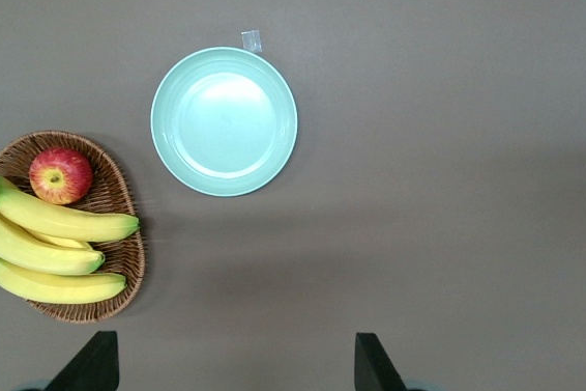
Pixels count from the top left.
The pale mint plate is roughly 199 mm across.
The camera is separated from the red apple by 510 mm.
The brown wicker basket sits 576 mm from the camera.
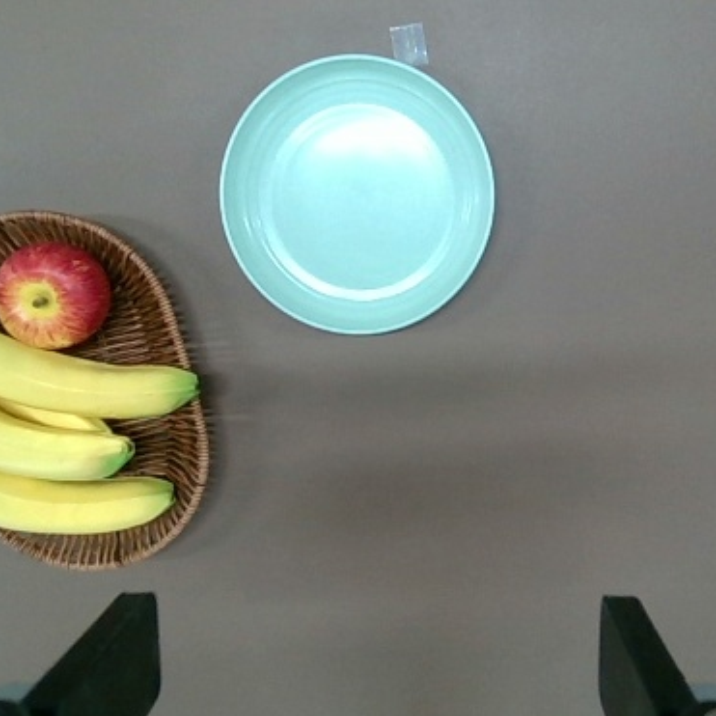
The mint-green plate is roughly 197 mm across.
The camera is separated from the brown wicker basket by 579 mm.
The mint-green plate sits 550 mm from the camera.
